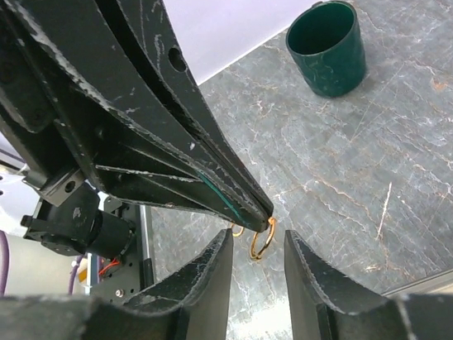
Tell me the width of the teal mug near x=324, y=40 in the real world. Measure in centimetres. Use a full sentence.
The physical width of the teal mug near x=324, y=40 comes out to 7.9 centimetres.
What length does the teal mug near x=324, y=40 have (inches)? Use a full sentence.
In the real world, the longest dimension of the teal mug near x=324, y=40 is about 4.5 inches.
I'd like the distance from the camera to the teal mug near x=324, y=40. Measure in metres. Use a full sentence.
The distance from the camera to the teal mug near x=324, y=40 is 0.439 metres.
